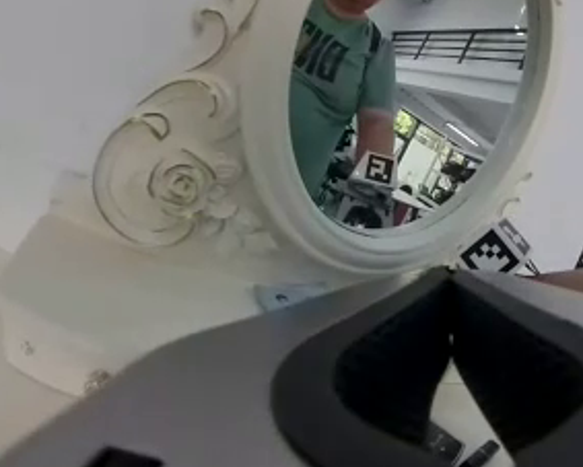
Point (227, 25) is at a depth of 27 cm.
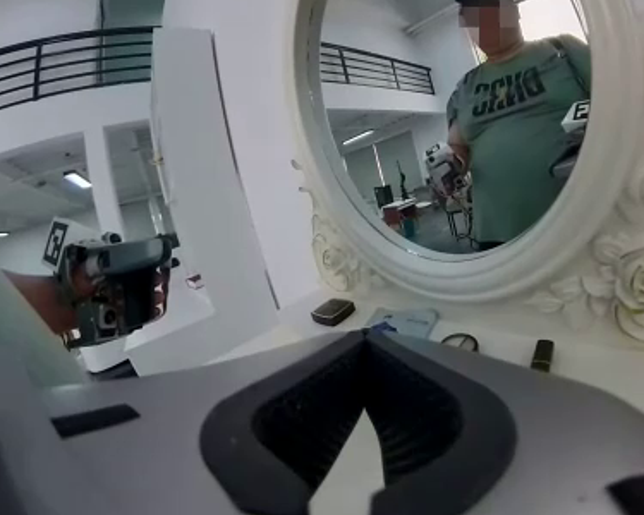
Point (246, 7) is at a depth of 57 cm.
